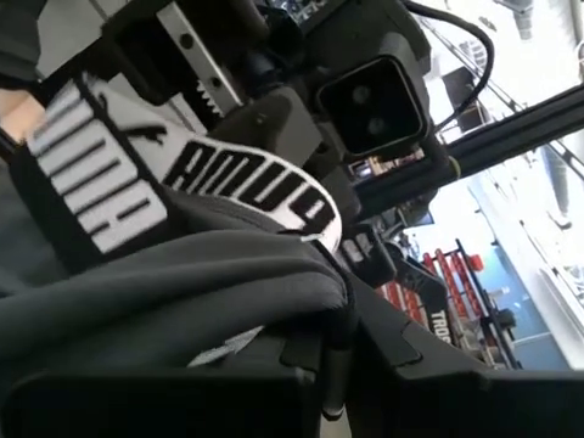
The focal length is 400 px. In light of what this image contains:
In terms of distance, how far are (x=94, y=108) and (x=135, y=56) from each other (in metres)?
0.064

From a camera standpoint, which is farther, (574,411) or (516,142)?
(516,142)

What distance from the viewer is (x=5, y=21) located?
0.374 m

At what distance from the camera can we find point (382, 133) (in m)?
0.209

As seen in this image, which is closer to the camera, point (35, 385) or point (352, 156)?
point (35, 385)

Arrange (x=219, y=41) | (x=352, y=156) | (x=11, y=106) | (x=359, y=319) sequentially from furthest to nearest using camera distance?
(x=11, y=106), (x=352, y=156), (x=219, y=41), (x=359, y=319)

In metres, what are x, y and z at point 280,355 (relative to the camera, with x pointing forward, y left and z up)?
(0.061, 0.002, -0.021)

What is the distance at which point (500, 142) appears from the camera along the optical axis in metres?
0.415

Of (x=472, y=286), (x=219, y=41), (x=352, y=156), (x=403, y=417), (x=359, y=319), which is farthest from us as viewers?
(x=472, y=286)

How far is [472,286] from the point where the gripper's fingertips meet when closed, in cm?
343.6

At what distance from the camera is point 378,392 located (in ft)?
0.211

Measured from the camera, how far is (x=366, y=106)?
0.666ft

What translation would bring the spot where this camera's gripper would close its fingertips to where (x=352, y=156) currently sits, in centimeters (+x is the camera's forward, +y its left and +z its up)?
(10.8, -2.4, 5.5)

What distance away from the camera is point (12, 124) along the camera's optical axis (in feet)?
1.730

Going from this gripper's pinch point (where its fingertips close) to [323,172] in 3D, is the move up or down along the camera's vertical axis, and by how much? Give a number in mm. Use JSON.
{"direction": "up", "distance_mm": 44}

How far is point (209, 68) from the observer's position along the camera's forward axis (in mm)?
166

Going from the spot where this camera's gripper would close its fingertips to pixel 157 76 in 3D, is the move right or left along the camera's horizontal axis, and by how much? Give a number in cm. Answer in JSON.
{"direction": "left", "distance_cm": 6.9}

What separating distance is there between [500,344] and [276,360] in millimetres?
3300

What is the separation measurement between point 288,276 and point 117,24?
138 mm

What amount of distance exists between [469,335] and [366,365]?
3347mm

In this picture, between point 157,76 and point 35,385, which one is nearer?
point 35,385

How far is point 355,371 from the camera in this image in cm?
7.6

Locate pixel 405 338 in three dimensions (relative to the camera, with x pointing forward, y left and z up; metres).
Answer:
(0.067, -0.019, -0.020)

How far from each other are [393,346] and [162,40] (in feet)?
0.517

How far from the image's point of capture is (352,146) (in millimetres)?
216

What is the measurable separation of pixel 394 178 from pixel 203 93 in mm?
315

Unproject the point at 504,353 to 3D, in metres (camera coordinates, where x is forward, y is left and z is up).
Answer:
(2.799, -1.510, -0.958)
